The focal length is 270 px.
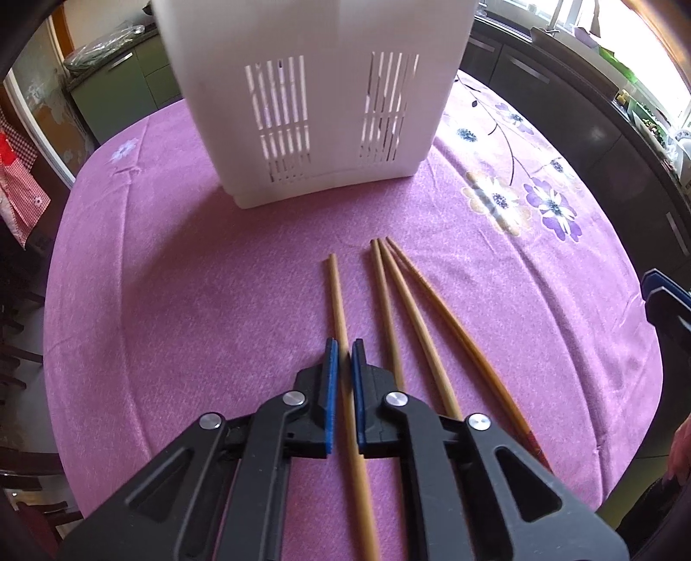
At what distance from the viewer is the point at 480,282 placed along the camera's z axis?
0.148 meters

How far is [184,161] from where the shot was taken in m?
0.185

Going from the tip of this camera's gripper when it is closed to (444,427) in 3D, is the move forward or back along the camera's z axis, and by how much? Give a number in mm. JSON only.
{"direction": "back", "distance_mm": 59}

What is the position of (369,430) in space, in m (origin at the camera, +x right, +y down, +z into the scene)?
(0.008, 0.043, 0.069)

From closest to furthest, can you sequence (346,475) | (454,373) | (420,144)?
(346,475) → (454,373) → (420,144)

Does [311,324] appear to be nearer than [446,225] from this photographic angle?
Yes

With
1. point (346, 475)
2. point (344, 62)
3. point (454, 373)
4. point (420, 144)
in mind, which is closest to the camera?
point (344, 62)

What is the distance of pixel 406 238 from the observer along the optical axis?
0.520 ft

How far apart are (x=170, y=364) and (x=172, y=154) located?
19.1cm

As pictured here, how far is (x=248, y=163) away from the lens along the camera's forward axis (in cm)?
12.7

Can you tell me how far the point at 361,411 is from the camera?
0.077m

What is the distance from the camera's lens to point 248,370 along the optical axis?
0.124 m

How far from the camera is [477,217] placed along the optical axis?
16.8 cm

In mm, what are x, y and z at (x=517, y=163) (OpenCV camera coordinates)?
(171, -118, 200)

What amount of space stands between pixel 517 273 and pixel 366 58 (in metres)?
0.157

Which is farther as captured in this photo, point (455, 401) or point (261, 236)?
point (261, 236)

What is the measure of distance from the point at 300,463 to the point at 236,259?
4.68 inches

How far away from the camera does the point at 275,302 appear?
13.9cm

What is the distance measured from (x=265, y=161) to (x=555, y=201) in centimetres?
25.2

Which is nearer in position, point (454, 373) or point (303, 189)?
point (454, 373)

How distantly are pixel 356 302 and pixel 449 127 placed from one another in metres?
0.203

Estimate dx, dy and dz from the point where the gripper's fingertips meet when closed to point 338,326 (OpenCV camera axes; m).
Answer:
(-0.002, -0.013, 0.002)

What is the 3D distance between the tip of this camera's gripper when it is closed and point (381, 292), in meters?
0.038

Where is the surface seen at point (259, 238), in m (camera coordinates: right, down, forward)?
(-0.050, -0.027, 0.155)

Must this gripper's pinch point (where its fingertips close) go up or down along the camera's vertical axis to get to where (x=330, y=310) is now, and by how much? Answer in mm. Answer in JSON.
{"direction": "up", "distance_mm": 20}

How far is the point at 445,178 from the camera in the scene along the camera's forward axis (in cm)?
18.1

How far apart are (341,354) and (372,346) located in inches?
0.66
